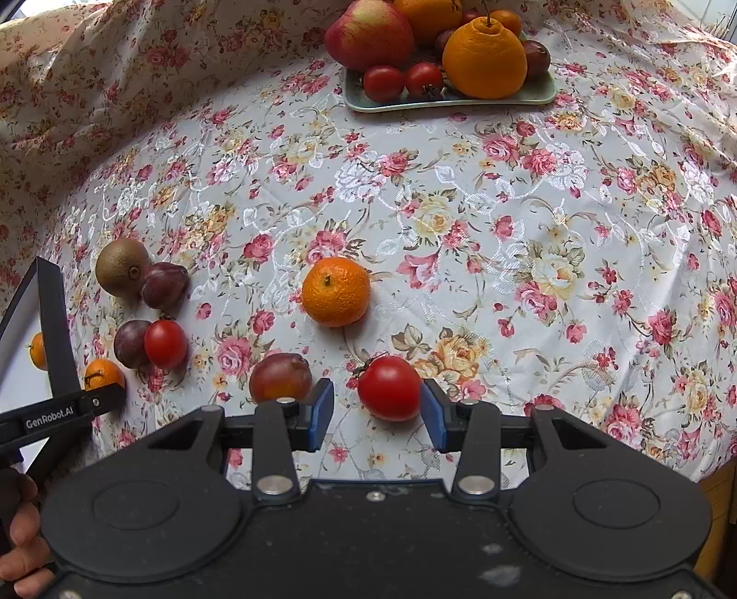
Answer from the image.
- Is it the case that the tomato at pixel [389, 387] lies farther from the camera than pixel [616, 137]?
- No
- camera distance: pixel [326, 281] less than pixel [123, 269]?
- Yes
- Which is closest to the camera between pixel [492, 449] and pixel [658, 319]?
- Pixel [492, 449]
- How far from the camera would you say pixel [125, 308] is?
- Approx. 24.2 cm
